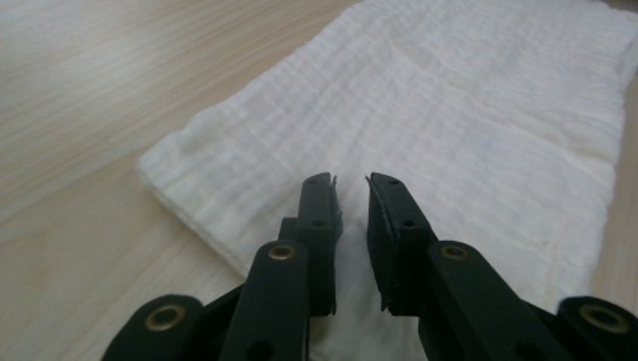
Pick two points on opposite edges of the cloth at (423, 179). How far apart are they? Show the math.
Real size ≈ 18.8 cm
Endpoints: (145, 179), (613, 179)
Apparent size = 613 - 145 = 468 px
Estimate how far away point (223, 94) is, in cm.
14.3
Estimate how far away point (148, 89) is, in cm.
13.8
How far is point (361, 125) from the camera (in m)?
0.129
